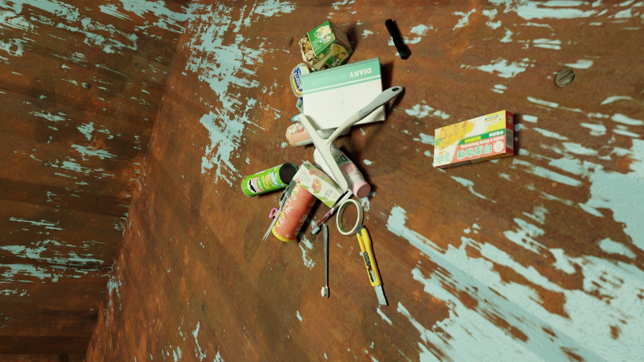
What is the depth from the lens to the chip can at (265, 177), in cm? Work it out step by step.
Edges: (242, 190), (297, 170)
Actual size parallel to the image plane ≈ 17.9 cm
Size in pixels = √((297 − 242)² + (190 − 170)²) = 59 px
Focal length ≈ 460 px
Distance = focal length × actual size ÷ size in pixels = 460 × 17.9 ÷ 59 = 139.6 cm
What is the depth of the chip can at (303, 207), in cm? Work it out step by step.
Edges: (320, 169), (278, 239)
Actual size parallel to the image plane ≈ 21.7 cm
Size in pixels = √((320 − 278)² + (239 − 169)²) = 82 px
Distance = focal length × actual size ÷ size in pixels = 460 × 21.7 ÷ 82 = 121.7 cm
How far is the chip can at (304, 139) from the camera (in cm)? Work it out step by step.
Edges: (287, 128), (345, 134)
Actual size parallel to the image plane ≈ 15.9 cm
Size in pixels = √((345 − 287)² + (134 − 128)²) = 58 px
Distance = focal length × actual size ÷ size in pixels = 460 × 15.9 ÷ 58 = 126.1 cm
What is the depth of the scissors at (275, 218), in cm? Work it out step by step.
Edges: (287, 190), (264, 240)
Actual size parallel to the image plane ≈ 15.6 cm
Size in pixels = √((287 − 264)² + (240 − 190)²) = 55 px
Distance = focal length × actual size ÷ size in pixels = 460 × 15.6 ÷ 55 = 130.5 cm
